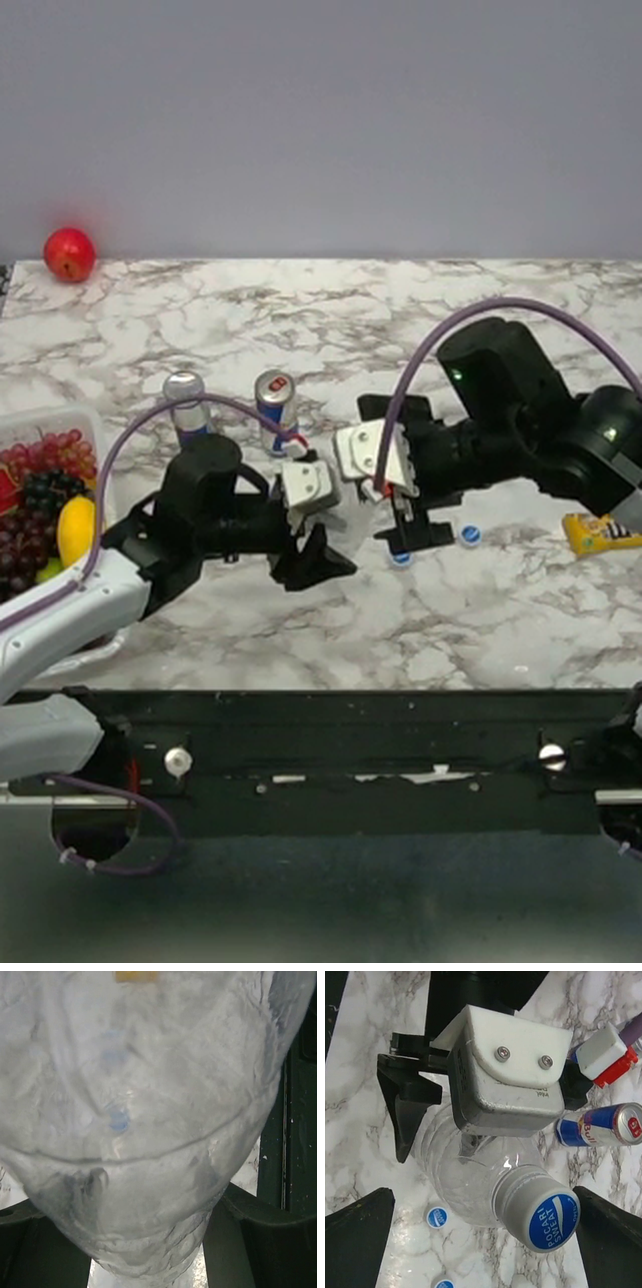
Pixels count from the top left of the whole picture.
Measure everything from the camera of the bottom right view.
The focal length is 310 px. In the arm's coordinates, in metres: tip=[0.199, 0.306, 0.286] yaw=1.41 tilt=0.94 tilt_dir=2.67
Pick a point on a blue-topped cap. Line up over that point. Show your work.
Blue-topped cap: at (549, 1217)
Where the gripper would land: (480, 1194)
Gap right in the image ≈ 0.015 m
Gap up in the image ≈ -0.006 m
Image right, in the arm's axes = (cos(yaw), sin(yaw)) = (cos(1.41), sin(1.41)) = (0.160, 0.987)
Image up, in the arm's axes = (-sin(yaw), cos(yaw)) = (-0.987, 0.160)
Move = gap right * image right + gap up * image up = 0.015 * (0.160, 0.987) + (-0.006) * (-0.987, 0.160) = (0.008, 0.014) m
Goal = tip + move = (0.199, 0.306) + (0.008, 0.014) = (0.207, 0.320) m
Distance to move = sqrt(0.008^2 + 0.014^2) = 0.016 m
Lined up before the move (within 0.02 m)? 0.016 < 0.02, so yes
